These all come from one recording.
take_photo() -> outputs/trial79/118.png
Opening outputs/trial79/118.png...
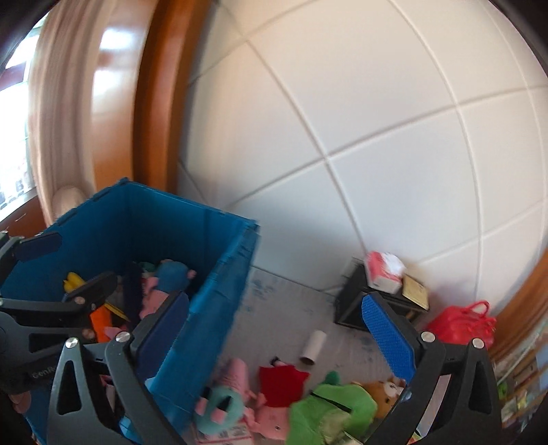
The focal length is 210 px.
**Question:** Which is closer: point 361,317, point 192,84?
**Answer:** point 192,84

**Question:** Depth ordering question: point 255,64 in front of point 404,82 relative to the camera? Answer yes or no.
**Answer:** No.

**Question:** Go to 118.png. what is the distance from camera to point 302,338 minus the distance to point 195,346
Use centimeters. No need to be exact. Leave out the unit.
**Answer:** 29

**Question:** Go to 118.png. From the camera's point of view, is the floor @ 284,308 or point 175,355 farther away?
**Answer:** floor @ 284,308

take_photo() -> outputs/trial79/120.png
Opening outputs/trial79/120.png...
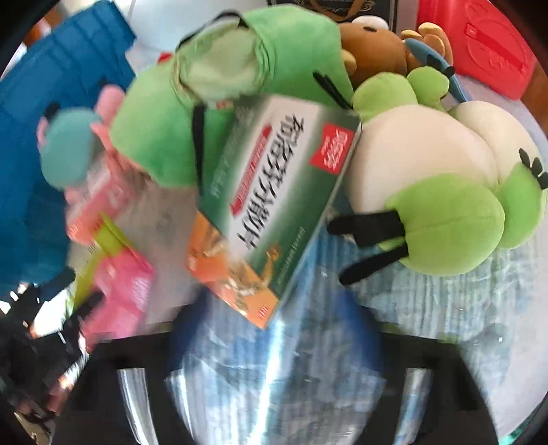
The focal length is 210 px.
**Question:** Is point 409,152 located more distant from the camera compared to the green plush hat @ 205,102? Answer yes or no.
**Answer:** No.

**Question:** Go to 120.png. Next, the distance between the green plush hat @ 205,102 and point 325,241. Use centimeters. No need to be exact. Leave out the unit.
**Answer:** 14

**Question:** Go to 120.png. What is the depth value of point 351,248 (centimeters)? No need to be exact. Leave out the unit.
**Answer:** 14

